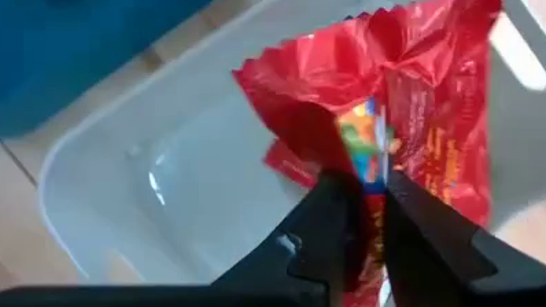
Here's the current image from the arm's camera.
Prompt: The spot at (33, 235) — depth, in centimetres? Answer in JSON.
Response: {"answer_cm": 23.8}

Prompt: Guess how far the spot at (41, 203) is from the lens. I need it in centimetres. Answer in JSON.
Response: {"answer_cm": 15.6}

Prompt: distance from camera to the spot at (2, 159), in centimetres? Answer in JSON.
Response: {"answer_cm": 23.7}

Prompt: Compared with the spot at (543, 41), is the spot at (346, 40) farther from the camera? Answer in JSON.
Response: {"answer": false}

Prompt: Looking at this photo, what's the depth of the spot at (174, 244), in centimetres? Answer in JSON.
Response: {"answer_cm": 23.8}

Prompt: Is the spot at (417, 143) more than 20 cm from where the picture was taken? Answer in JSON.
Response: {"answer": false}

